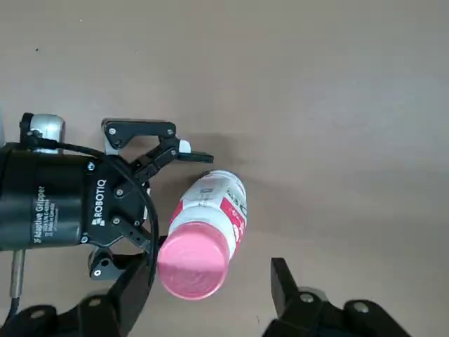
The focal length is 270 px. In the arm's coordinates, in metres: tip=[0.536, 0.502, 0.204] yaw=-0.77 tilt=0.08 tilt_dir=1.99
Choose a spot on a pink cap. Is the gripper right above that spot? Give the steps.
Pink cap: pixel (192, 263)
Spot straight below the gripper: (210, 264)
Offset right in the image ~ -0.008 m
Offset up in the image ~ 0.005 m
Image right, in the arm's axes = (cos(yaw), sin(yaw)) = (cos(-0.77), sin(-0.77)) = (0.718, -0.696)
Image up, in the arm's axes = (-sin(yaw), cos(yaw)) = (0.696, 0.718)
Move = offset right * image right + offset up * image up = -0.008 * (0.718, -0.696) + 0.005 * (0.696, 0.718) = (-0.002, 0.009) m
Goal = tip + move = (0.536, 0.502) + (-0.002, 0.009) = (0.534, 0.511) m
Length of the move = sqrt((-0.002)**2 + 0.009**2) = 0.009 m
Lined up (within 0.02 m)? 0.009 < 0.02, so yes
